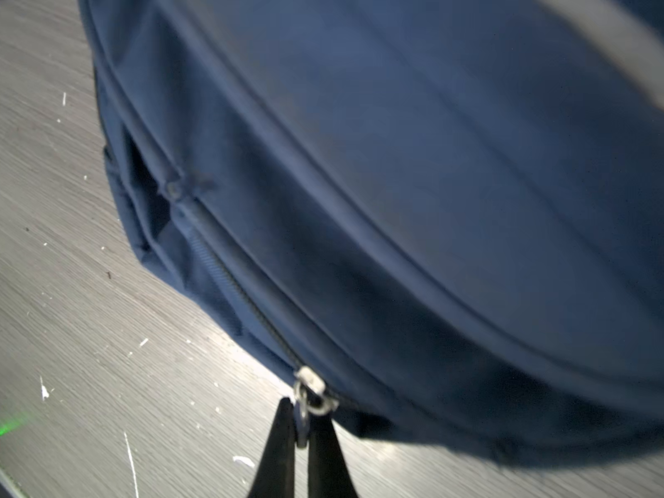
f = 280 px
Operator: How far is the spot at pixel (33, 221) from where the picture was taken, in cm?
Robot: 23 cm
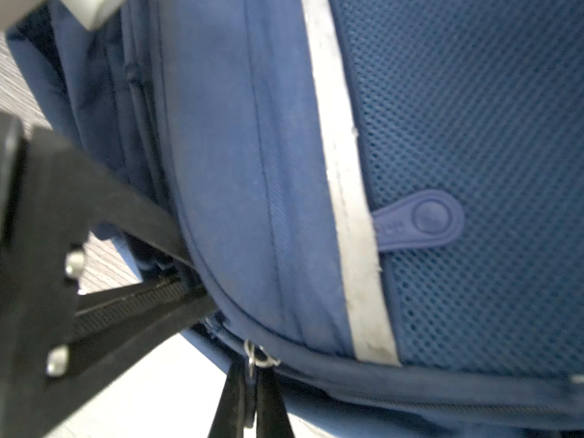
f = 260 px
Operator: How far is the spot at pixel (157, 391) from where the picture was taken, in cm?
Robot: 15 cm
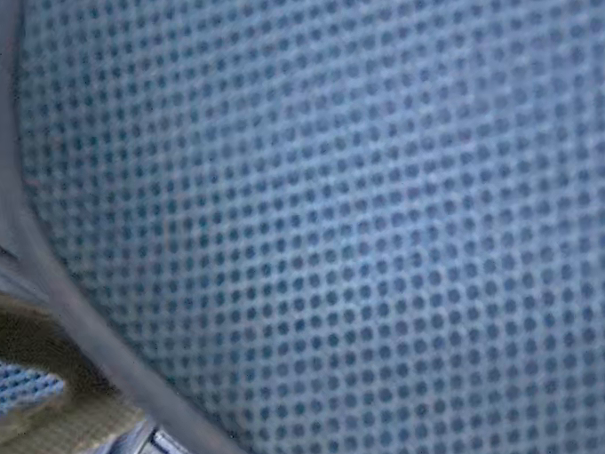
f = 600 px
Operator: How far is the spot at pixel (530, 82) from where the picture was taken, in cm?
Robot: 6 cm
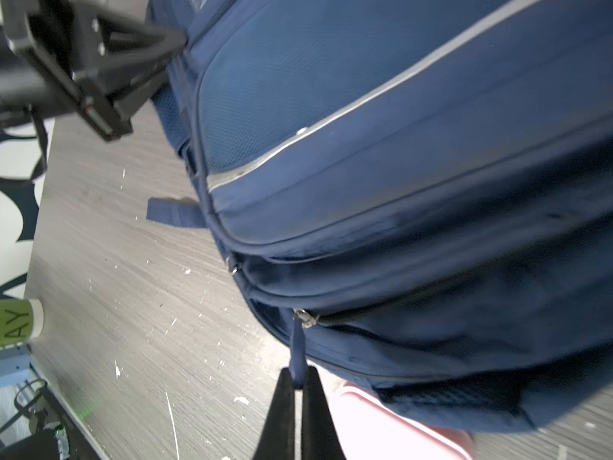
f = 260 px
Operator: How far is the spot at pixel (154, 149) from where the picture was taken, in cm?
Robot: 33 cm
